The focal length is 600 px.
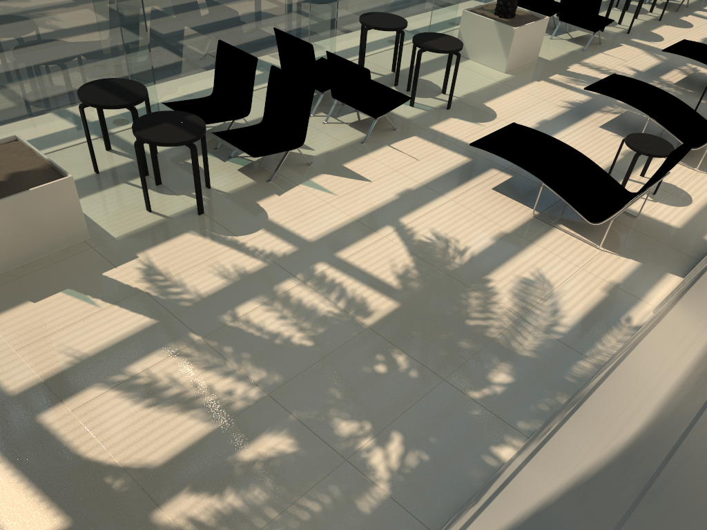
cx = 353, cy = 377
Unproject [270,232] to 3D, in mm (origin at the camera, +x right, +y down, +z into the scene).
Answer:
(-822, -1436, 5999)

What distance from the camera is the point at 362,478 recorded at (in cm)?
411

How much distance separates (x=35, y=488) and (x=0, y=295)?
6.79 feet

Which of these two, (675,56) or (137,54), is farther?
(675,56)

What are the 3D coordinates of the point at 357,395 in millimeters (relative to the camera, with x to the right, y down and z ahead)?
(34, 139, 4623)

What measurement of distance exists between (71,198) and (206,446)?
2774 millimetres

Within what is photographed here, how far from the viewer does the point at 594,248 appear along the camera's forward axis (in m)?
6.30

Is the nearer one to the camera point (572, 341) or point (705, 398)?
point (705, 398)

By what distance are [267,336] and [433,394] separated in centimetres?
144

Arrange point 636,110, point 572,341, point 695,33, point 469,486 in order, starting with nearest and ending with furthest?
1. point 469,486
2. point 572,341
3. point 636,110
4. point 695,33

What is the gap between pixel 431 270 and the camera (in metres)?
5.80

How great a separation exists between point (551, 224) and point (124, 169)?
15.4ft

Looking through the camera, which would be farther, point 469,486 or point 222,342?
point 222,342

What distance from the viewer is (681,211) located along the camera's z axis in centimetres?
698

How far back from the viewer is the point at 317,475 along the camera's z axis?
410 cm

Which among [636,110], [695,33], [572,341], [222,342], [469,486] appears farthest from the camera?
[695,33]

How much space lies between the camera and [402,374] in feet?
15.8

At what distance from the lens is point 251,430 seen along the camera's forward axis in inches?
169

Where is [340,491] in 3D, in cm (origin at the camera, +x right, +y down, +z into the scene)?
(-9, 76, 403)

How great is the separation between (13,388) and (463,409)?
3.33 meters

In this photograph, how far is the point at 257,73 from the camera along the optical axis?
8148 millimetres

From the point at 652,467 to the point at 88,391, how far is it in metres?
4.60

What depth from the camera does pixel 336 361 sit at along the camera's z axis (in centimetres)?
485
